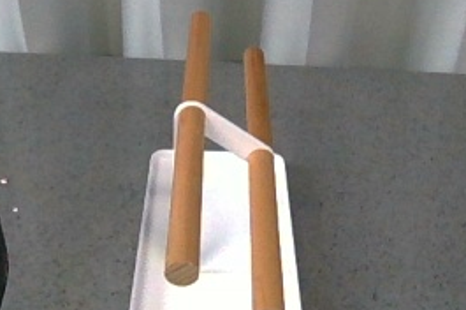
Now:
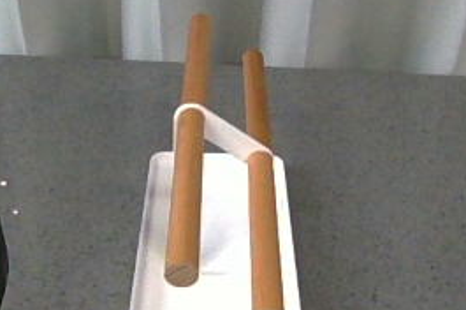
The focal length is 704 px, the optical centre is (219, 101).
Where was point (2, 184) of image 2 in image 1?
[2, 182]
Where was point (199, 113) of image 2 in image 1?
[200, 111]
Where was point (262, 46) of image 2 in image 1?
[263, 44]
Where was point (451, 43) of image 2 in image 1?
[452, 40]
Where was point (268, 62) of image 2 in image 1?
[268, 60]
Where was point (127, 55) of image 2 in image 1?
[128, 52]
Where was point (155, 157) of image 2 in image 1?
[155, 155]
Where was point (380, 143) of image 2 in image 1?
[381, 141]
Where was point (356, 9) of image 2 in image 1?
[357, 7]
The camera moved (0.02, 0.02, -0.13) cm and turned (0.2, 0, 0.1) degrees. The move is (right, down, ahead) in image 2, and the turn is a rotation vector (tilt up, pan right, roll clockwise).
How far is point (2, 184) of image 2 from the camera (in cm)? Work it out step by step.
Match in image 1: (2, 182)
Lens distortion: small
With the camera's turn undone = (2, 182) rotated by (-0.2, 0, -0.1) degrees = (2, 185)
Parallax in y = 185 - 184 = 1 px, too small to triangulate
Depth ~ 55.3 cm
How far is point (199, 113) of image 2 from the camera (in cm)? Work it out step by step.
Match in image 1: (200, 111)
Lens distortion: small
With the camera's turn undone = (200, 111) rotated by (-0.2, 0, -0.1) degrees = (200, 113)
Parallax in x = 200 - 199 = 1 px, too small to triangulate
Depth ~ 39.6 cm
